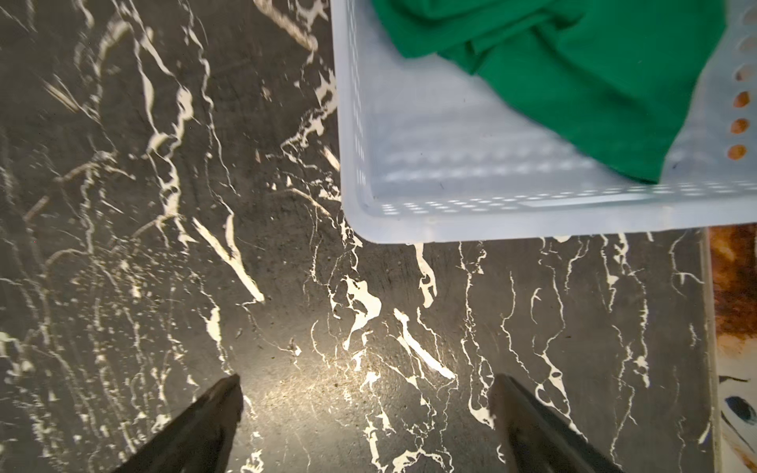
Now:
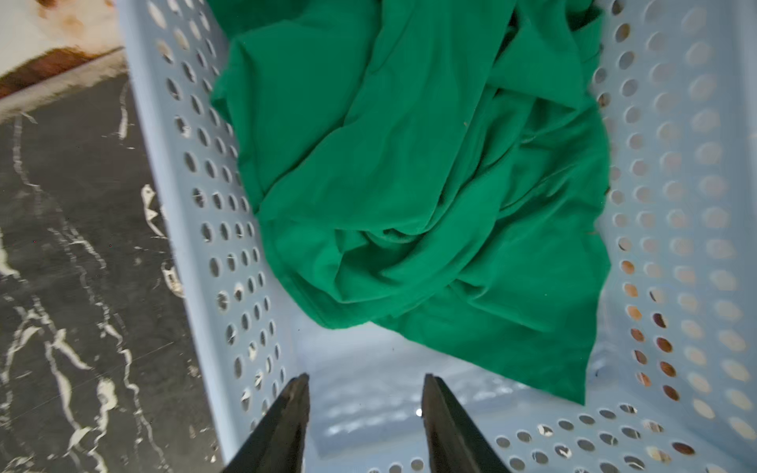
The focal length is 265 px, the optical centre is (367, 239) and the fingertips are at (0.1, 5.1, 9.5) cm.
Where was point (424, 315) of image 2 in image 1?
[504, 62]
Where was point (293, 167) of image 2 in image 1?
out of view
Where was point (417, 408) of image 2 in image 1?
[477, 168]
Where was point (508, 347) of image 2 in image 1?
[588, 115]
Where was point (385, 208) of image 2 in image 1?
out of view
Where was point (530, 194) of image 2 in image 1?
out of view
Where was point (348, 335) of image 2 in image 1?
[420, 75]
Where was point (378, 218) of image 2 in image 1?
out of view
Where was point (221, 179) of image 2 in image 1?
out of view
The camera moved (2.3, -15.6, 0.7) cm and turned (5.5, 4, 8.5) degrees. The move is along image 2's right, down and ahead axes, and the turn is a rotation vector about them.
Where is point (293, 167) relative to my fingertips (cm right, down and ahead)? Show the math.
Match in image 1: out of view, so can't triangulate
Depth ≈ 13.8 cm
Right of the camera ≈ -3.9 cm
Down from the camera ≈ -3.5 cm
Offset = (right, down, depth) − fingertips = (-3.9, -3.5, 13.8) − (0.1, 5.1, 9.5) = (-4.0, -8.6, 4.3) cm
Between the fingers? no
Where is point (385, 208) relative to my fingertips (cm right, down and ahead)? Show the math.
Match in image 1: out of view, so can't triangulate
Depth ≈ 14.6 cm
Right of the camera = (x − centre x) × depth / focal length = (385 − 367) × 14.6 / 265 = 1.0 cm
Down from the camera = (y − centre y) × depth / focal length = (208 − 239) × 14.6 / 265 = -1.7 cm
Offset = (right, down, depth) − fingertips = (1.0, -1.7, 14.6) − (0.1, 5.1, 9.5) = (0.9, -6.8, 5.1) cm
Between the fingers? no
